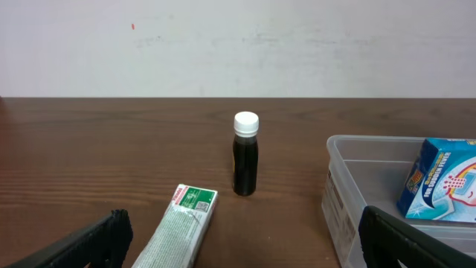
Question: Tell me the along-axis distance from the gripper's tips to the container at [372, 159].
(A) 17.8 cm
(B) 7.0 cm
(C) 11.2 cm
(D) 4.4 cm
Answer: (A)

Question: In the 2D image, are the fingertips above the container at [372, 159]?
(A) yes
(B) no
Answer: (B)

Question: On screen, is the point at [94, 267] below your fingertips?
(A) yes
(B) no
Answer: (A)

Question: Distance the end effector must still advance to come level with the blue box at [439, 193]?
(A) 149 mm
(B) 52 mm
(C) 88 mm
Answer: (A)

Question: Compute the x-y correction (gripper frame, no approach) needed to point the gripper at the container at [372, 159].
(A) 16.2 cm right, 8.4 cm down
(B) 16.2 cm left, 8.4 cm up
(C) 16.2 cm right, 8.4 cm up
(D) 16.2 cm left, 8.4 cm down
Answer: (A)

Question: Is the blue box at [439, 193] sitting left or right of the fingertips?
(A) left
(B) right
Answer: (B)

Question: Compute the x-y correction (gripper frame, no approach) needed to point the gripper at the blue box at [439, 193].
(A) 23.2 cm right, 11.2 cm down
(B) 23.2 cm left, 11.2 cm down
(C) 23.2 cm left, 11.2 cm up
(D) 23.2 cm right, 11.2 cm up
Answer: (A)

